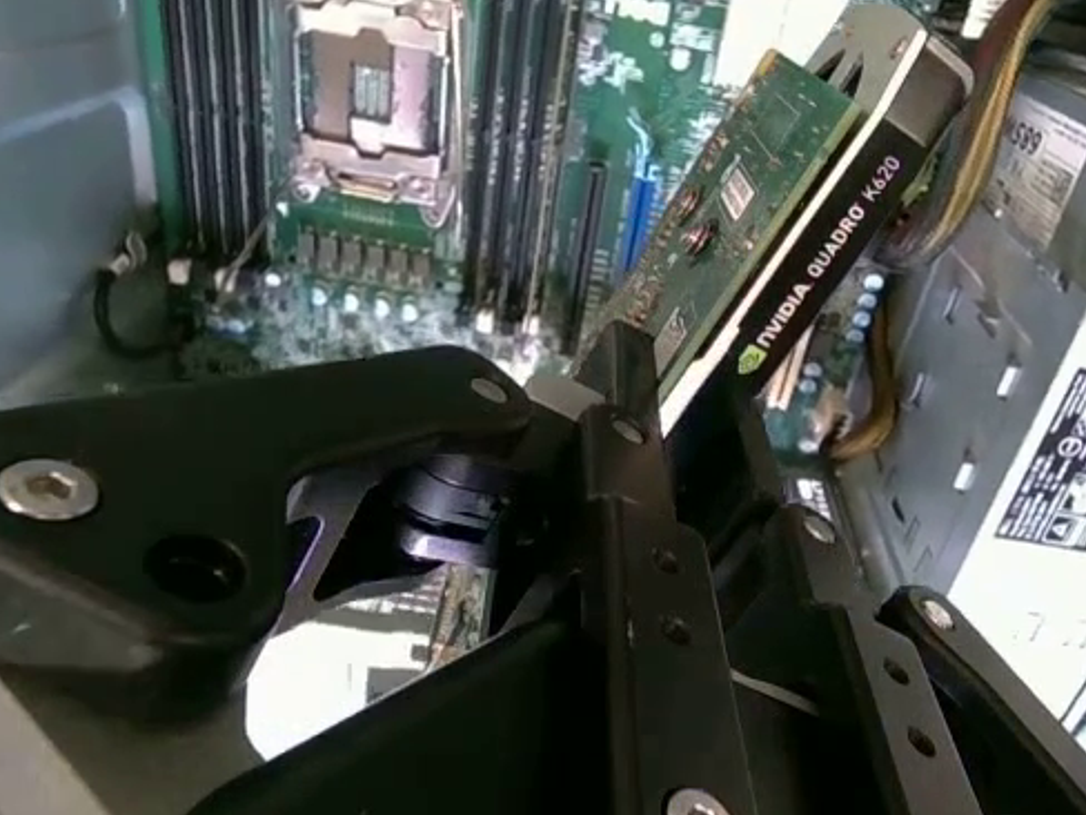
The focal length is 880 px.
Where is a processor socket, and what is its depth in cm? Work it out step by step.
Position in the image: (377, 63)
Endpoints: (294, 81), (459, 81)
Size in the image = 459 - 294 = 165 px
Actual size: about 6.7 cm
Depth = focal length * actual size / size in the image = 880 * 6.7 / 165 = 35.7 cm
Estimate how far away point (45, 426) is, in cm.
7.0
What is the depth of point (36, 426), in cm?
7.0
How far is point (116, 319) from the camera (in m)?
0.371
